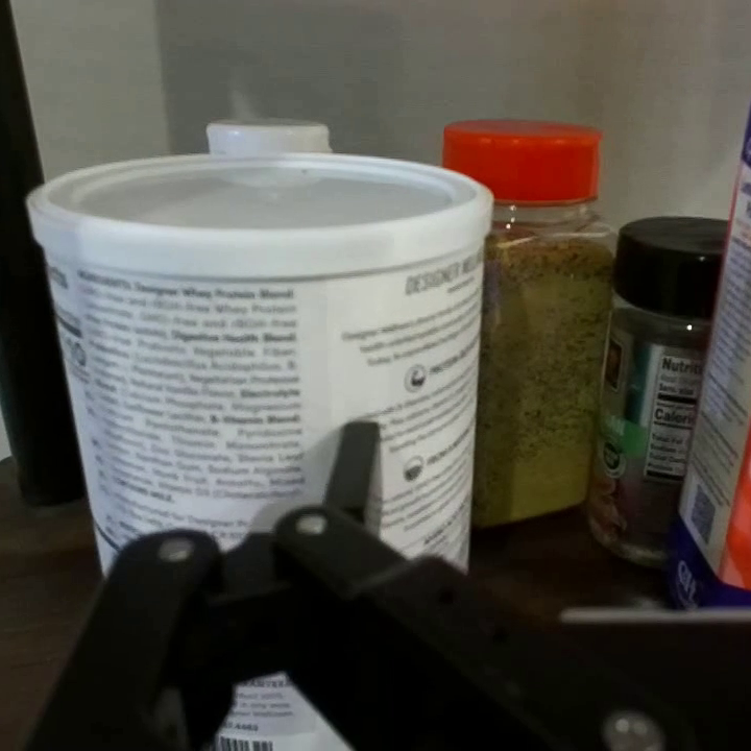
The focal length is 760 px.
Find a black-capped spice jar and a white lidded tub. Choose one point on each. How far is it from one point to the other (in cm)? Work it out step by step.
Black-capped spice jar: at (658, 386), depth ~ 25.0 cm
White lidded tub: at (268, 364), depth ~ 14.5 cm
Offset across the image ~ 10.3 cm
Depth offset = 25.0 - 14.5 = 10.5 cm
Straight-line distance = sqrt(offset across the image**2 + depth offset**2) = sqrt(10.3**2 + 10.5**2) = 14.7 cm
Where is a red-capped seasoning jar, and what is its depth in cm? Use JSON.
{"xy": [543, 355], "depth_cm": 27.0}
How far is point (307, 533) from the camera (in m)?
0.11
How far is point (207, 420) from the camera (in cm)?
15.0
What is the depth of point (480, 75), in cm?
43.2
